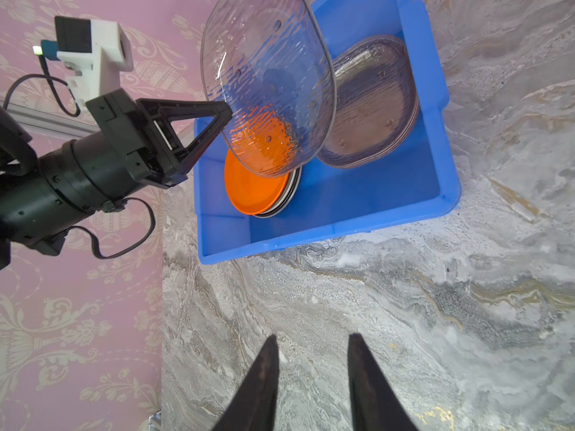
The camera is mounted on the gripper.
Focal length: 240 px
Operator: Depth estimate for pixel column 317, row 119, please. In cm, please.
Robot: 21.6
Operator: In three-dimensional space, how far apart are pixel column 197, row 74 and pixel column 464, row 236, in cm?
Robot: 56.0
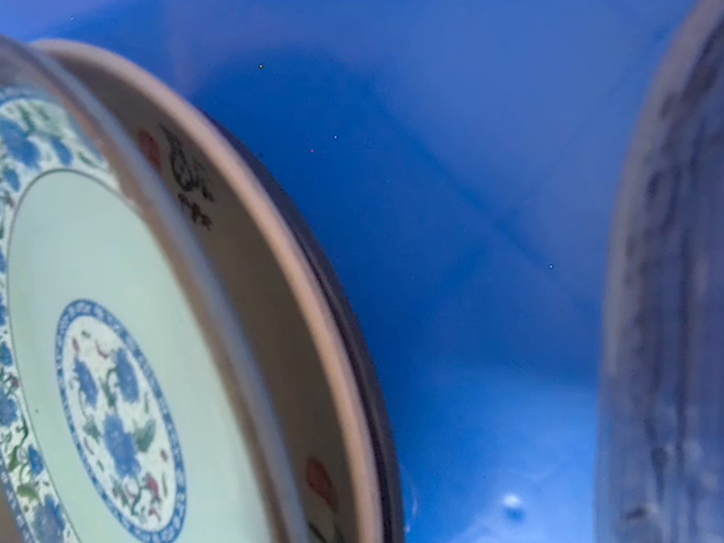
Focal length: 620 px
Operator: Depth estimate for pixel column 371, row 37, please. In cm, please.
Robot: 12.2
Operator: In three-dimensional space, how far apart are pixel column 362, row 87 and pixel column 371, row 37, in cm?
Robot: 0.9
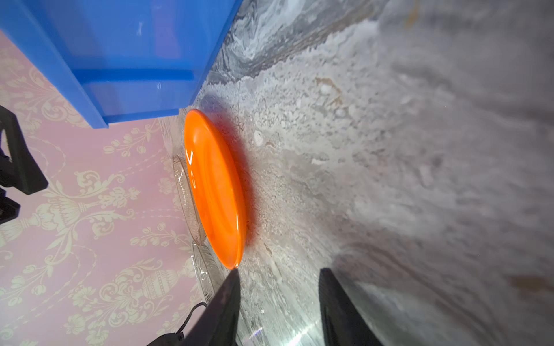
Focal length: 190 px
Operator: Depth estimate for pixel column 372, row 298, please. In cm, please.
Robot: 8.0
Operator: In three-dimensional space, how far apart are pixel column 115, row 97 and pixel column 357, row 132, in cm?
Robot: 18.8
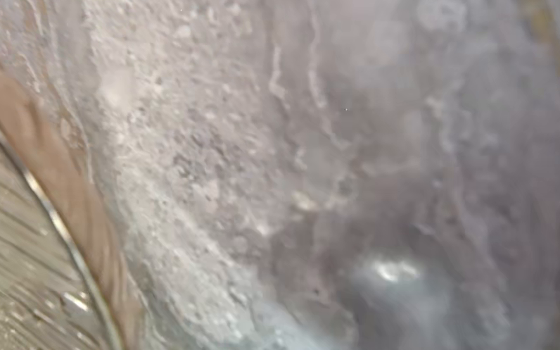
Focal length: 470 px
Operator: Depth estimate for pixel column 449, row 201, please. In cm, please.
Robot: 8.6
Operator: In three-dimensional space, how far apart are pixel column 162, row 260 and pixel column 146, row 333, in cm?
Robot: 2.6
